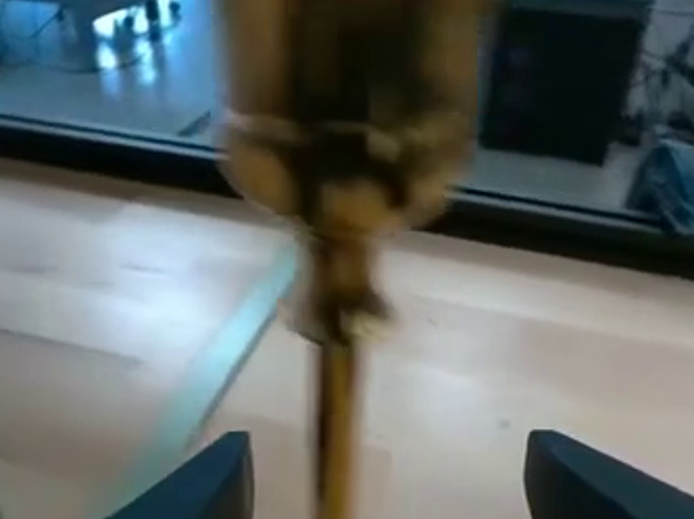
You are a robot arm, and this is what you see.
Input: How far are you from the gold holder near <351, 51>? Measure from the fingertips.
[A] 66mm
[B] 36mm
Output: [A]
